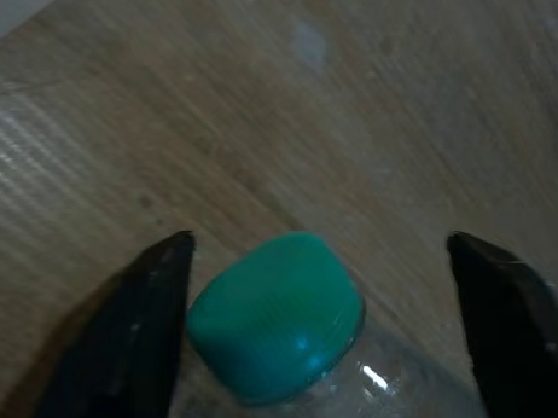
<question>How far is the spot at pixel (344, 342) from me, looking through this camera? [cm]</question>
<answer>around 9.2 cm</answer>
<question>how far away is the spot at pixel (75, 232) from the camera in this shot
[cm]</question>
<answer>around 10.8 cm</answer>
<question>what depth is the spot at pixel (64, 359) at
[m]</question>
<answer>around 0.070 m</answer>
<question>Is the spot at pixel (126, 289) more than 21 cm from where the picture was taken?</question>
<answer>no</answer>
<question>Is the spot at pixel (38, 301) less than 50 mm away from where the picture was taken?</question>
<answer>no</answer>
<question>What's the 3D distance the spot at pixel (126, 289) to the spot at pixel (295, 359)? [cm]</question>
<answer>around 3.2 cm</answer>
